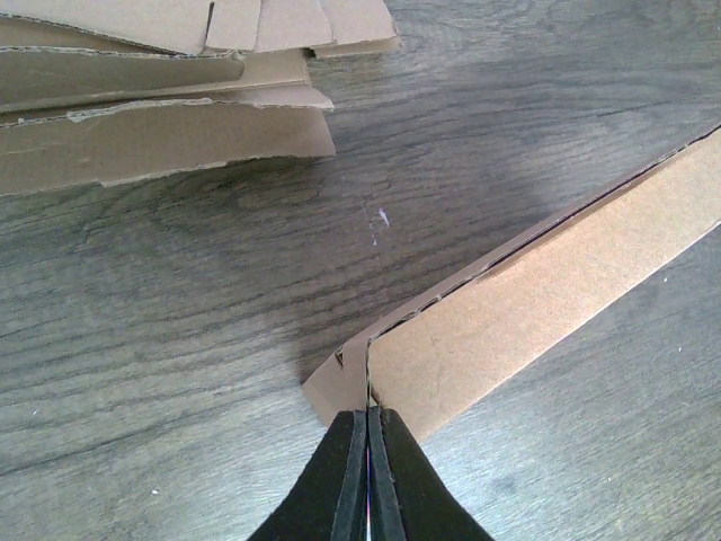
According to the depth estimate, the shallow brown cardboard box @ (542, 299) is 13.2 centimeters from the camera.
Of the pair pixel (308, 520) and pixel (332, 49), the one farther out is pixel (332, 49).
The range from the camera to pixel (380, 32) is 26.3 centimeters.
